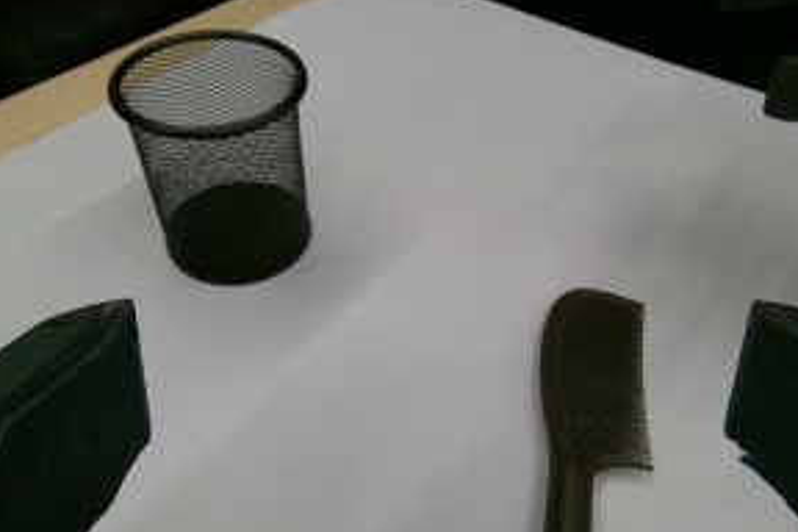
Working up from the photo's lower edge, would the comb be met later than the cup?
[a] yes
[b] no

b

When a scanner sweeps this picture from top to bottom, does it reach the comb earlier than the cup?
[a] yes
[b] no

b

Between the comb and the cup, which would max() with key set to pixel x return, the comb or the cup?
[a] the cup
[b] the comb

b

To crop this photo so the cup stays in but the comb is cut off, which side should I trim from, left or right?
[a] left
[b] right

b

